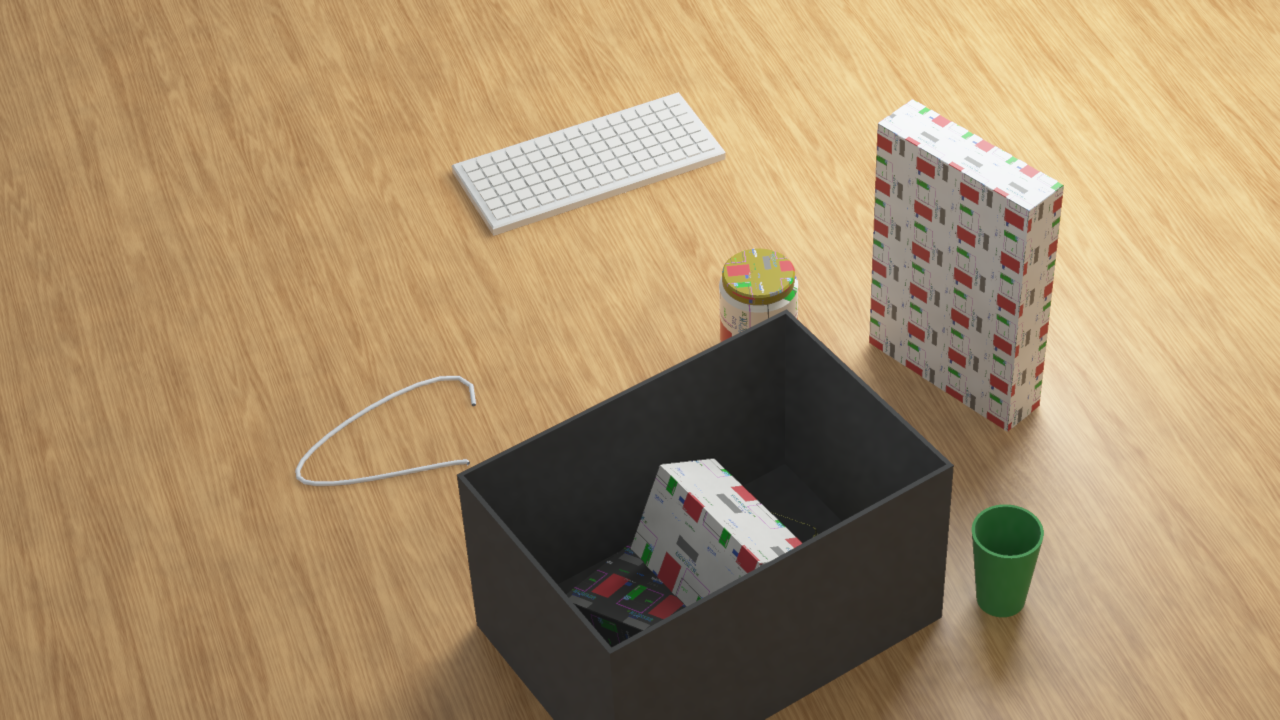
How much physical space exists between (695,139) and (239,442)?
2.238 feet

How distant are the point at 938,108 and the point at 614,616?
93.0cm

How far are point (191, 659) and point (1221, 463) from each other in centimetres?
107.2

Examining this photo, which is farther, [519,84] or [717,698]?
[519,84]

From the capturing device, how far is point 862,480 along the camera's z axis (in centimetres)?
240.0

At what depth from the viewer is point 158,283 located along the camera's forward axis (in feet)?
9.13

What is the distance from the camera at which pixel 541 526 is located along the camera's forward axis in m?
2.36

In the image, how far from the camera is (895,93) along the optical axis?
9.779ft

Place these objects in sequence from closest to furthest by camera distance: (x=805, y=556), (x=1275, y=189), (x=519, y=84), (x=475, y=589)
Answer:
(x=805, y=556) < (x=475, y=589) < (x=1275, y=189) < (x=519, y=84)

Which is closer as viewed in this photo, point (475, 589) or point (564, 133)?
point (475, 589)

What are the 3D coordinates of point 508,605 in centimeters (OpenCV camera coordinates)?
(-12.4, 23.2, 228.6)

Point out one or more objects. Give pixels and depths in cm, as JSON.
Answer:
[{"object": "cup", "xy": [1005, 557], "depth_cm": 230.9}]

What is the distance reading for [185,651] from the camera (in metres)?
2.40

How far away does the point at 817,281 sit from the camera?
274.4 centimetres

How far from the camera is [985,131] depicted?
9.586ft

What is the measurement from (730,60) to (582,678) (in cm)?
109.3

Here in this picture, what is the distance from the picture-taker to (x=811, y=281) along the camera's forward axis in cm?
274.4

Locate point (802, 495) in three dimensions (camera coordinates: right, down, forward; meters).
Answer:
(0.168, 0.140, 2.508)
